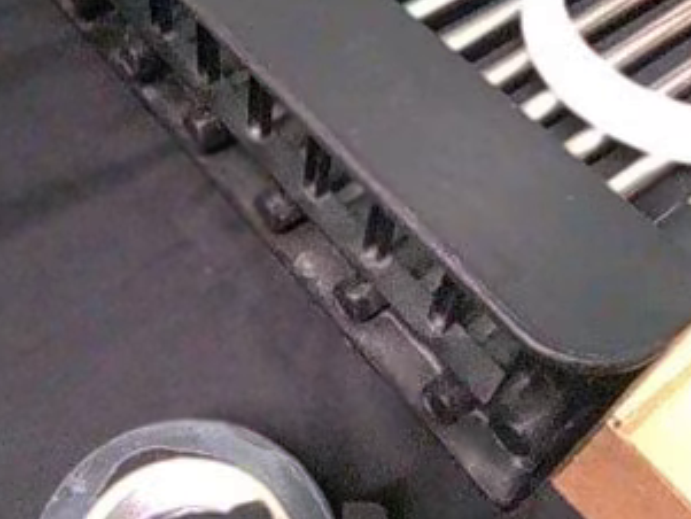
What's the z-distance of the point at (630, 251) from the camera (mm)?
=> 135 millimeters, roughly.
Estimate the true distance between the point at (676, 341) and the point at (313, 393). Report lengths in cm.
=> Roughly 10.0 centimeters in a straight line.
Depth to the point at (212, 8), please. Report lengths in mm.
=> Somewhere near 154 millimeters.
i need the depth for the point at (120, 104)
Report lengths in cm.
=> The depth is 25.2 centimeters.
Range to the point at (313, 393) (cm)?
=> Close to 21.0 centimeters.
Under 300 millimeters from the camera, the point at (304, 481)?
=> yes
